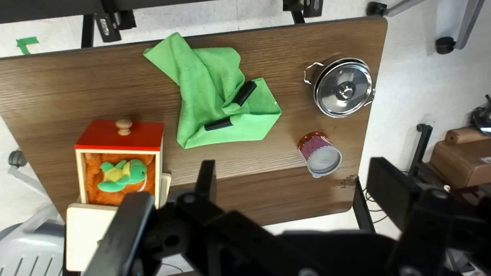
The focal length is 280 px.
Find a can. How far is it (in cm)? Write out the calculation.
Position in the image: (321, 154)
Opposite edges: (309, 132), (330, 173)
Apparent span = √((330 - 309)² + (173 - 132)²) = 46 px
Actual span ≈ 8.8 cm
Distance from the camera = focal length · actual span / apparent span = 280 · 8.8 / 46 = 53.6 cm
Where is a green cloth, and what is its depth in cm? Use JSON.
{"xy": [203, 70], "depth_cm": 44.4}
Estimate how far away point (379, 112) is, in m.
1.51
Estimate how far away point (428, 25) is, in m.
1.29
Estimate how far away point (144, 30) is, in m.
1.12
